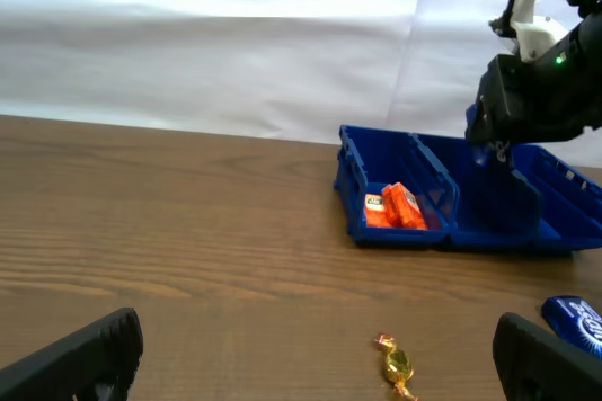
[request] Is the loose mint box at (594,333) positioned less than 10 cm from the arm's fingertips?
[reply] no
